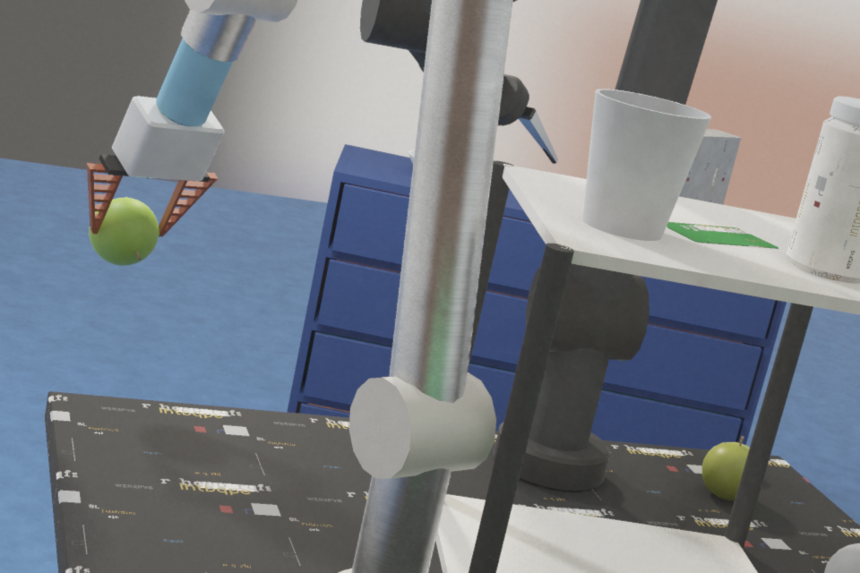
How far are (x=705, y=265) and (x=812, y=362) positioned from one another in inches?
168.76

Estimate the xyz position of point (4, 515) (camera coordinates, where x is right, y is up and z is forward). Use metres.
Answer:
(-0.825, -0.444, 2.885)

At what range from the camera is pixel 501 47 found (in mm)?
1005

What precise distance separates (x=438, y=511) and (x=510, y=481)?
0.186 feet

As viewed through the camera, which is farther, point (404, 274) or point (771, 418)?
point (771, 418)

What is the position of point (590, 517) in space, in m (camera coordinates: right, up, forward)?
(0.150, -0.215, 1.385)

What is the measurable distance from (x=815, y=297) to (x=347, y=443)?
0.561 meters

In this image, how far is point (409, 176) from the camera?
2.922 meters

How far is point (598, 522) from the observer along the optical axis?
4.516 feet

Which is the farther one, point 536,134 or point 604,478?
point 536,134

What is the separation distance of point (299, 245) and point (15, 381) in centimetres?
183.5

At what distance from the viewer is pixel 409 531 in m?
1.055

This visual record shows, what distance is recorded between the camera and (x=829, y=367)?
516.0 centimetres

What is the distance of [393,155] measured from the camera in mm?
3100

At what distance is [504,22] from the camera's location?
1.003 metres

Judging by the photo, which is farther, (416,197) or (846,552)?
(846,552)

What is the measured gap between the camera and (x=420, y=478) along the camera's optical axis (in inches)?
41.10
